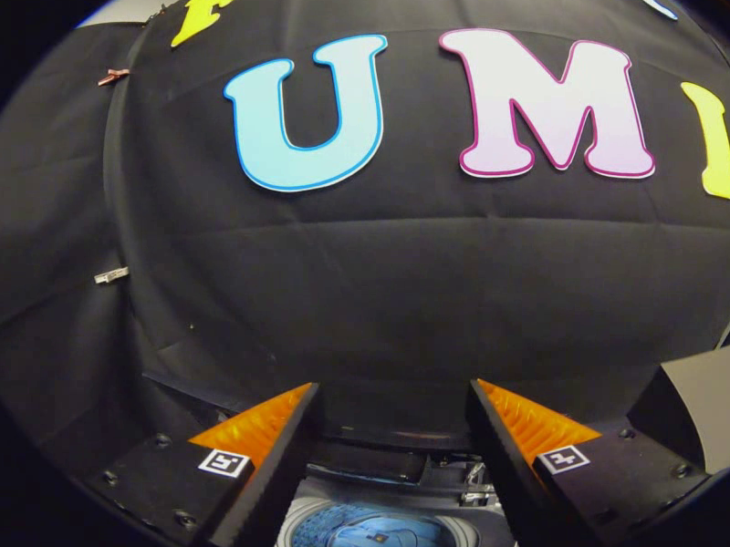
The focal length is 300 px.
Of pixel 205,165 and pixel 338,67, the one with the larger depth is pixel 205,165.
Pixel 477,88 lies at roughly three hundred forty-nine millimetres from the camera.
The estimated distance from pixel 205,165 to pixel 216,379 is six hundred forty-nine millimetres.
